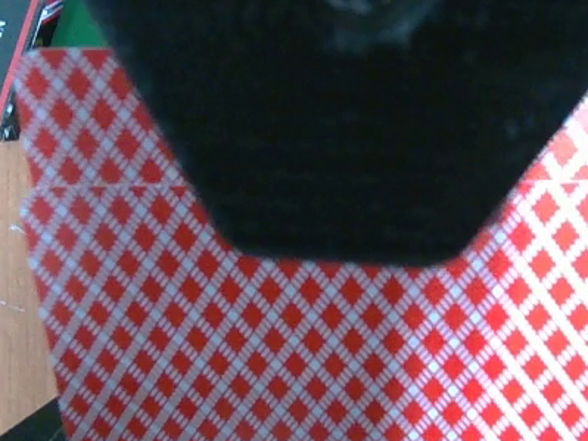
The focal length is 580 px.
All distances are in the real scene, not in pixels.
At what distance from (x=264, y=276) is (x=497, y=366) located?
0.025m

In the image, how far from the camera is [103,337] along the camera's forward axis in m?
0.064

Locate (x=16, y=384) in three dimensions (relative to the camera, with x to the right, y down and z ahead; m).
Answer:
(-0.112, 0.066, 0.252)

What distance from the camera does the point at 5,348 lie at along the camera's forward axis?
252mm

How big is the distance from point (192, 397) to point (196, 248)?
18 mm

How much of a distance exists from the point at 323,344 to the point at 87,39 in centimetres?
20.1

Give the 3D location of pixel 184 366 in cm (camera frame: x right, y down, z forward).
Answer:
(-1.1, 1.5, 6.4)

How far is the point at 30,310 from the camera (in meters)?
0.247

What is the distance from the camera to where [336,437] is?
0.064 meters

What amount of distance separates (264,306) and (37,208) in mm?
24

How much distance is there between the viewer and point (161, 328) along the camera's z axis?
0.063 metres

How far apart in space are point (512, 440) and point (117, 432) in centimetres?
4.3

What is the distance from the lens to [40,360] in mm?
247

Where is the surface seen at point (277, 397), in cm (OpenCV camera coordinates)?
(-0.2, 1.9, 6.3)

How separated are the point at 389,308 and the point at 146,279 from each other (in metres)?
0.025

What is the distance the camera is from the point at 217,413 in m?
0.066

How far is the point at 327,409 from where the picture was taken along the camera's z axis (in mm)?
62

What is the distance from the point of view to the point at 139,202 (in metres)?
0.059
